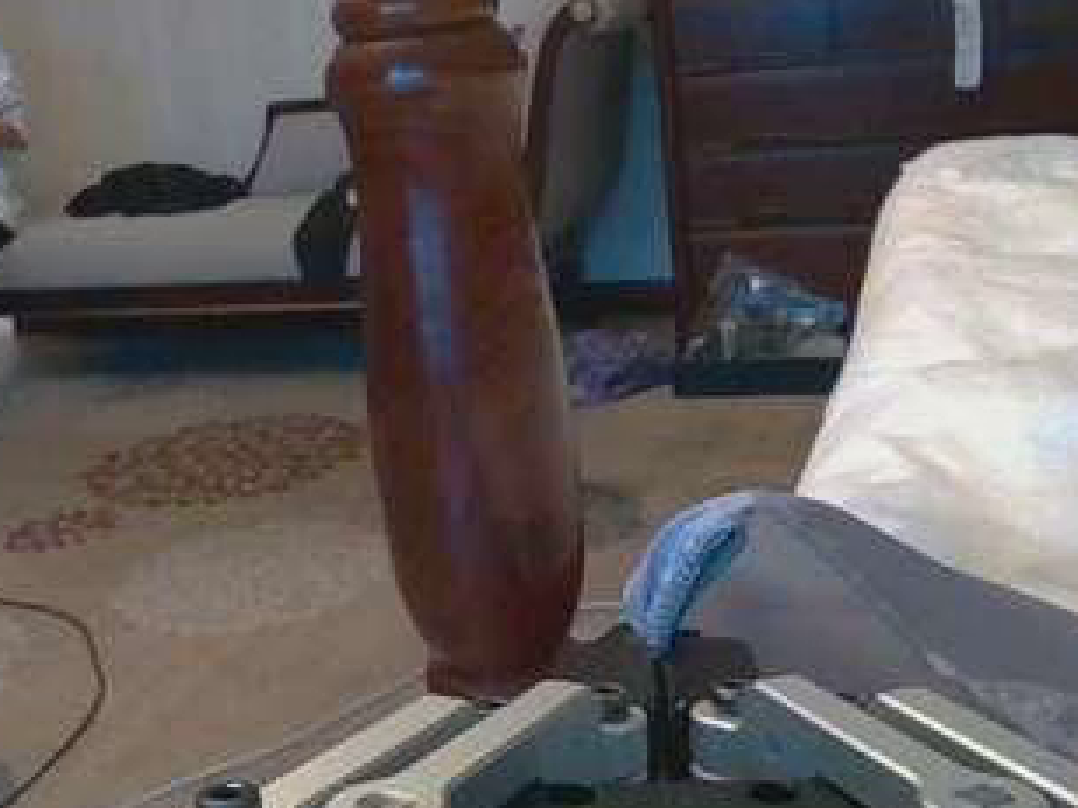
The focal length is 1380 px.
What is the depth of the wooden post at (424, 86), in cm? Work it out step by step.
Physical span ≈ 8.5 cm
Edges: (335, 98), (523, 74)
Apparent span = √((523 − 335)² + (98 − 74)²) = 190 px
Depth = focal length × physical span ÷ apparent span = 1380 × 8.5 ÷ 190 = 61.7 cm
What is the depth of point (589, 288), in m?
3.775
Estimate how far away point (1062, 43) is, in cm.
289.8
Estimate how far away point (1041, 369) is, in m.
0.725
